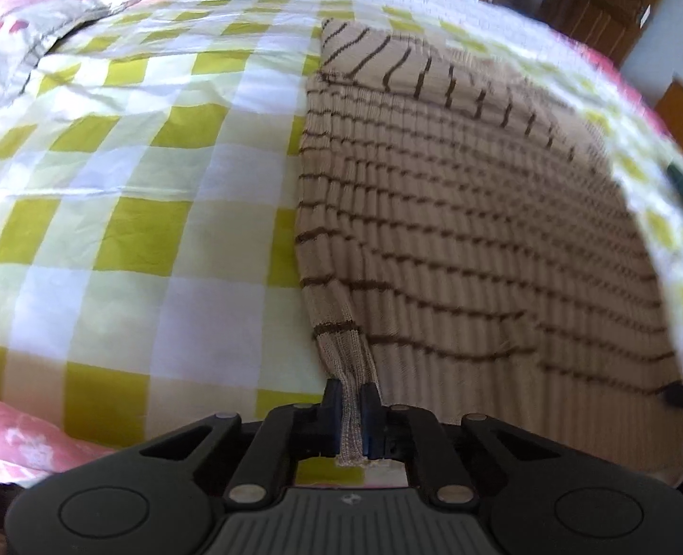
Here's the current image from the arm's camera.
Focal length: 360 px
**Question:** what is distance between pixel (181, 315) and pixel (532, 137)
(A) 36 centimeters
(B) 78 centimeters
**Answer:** A

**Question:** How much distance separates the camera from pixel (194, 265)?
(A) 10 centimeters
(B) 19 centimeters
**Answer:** B

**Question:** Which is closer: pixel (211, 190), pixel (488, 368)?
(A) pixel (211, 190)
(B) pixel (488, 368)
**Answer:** B

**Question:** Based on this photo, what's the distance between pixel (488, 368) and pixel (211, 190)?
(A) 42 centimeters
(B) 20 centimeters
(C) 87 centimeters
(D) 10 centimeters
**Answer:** B

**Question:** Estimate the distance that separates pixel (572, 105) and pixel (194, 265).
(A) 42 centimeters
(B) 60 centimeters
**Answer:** B

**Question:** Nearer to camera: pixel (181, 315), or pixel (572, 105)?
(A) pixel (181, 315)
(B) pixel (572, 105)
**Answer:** A

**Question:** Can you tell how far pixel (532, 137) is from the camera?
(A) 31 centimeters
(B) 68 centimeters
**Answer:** A

